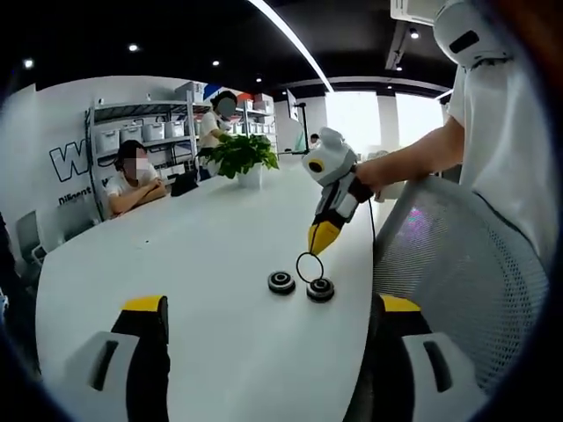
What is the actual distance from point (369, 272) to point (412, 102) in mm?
6477

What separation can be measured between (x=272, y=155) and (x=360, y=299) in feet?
2.85

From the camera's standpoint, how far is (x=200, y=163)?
159.3 cm

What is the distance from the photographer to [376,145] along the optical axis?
487.6 centimetres

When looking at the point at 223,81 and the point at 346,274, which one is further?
the point at 223,81

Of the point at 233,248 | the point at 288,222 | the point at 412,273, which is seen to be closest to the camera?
the point at 412,273

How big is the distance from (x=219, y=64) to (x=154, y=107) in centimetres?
215.7

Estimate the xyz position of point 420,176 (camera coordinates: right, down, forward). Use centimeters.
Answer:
(28.1, -7.5, 28.3)

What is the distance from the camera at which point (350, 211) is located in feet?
0.82

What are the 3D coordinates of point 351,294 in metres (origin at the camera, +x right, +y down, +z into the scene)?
(0.116, 0.127, 0.257)

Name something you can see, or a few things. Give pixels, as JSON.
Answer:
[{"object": "ring", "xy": [297, 264]}]

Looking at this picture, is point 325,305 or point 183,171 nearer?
point 325,305

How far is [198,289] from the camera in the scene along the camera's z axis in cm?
28.9

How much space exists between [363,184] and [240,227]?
1.166 feet

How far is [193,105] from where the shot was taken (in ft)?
7.54

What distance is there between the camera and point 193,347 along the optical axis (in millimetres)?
179

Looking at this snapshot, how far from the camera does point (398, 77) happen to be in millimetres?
3159

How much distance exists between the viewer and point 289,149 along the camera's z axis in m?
2.33
